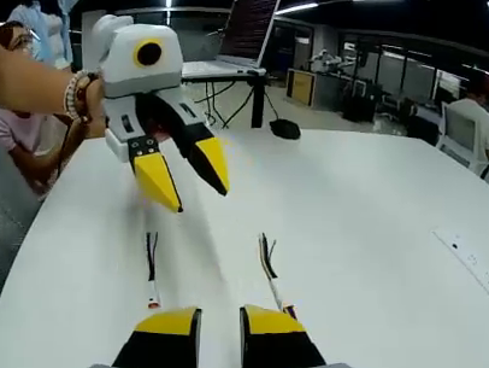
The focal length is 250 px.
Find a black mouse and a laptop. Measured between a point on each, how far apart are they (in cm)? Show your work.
Black mouse: pixel (282, 127), depth ≈ 58.1 cm
Laptop: pixel (249, 21), depth ≈ 56.8 cm
Offset across the image ≈ 31.8 cm
Depth offset = 58.1 − 56.8 = 1.3 cm
Straight-line distance = √(offset across the image² + depth offset²) = √(31.8² + 1.3²) = 31.8 cm
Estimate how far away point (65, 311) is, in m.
0.181
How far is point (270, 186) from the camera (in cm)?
38.1
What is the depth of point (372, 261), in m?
0.243
